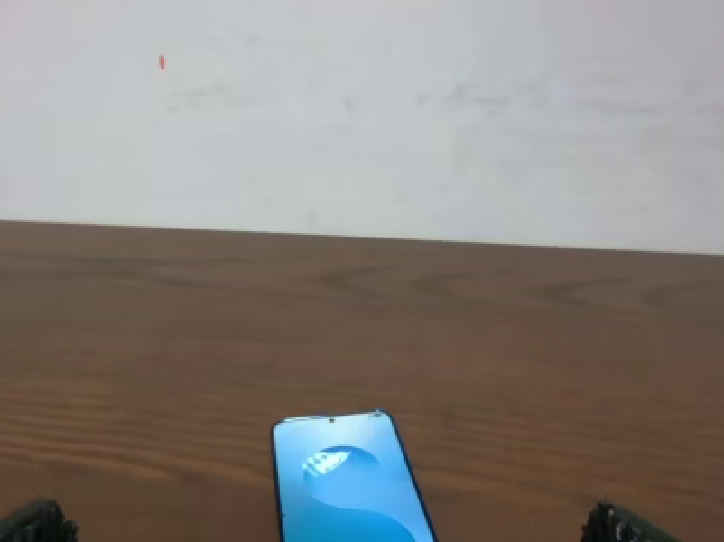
<question>Suppose the image is mirrored across its horizontal midline. Is the wooden board at x=4, y=362 then right or left of centre?</question>
<answer>left</answer>
<question>Which way should the wooden board at x=4, y=362 be pushed to move it toward the middle of the photo, left or right?</question>
<answer>right</answer>
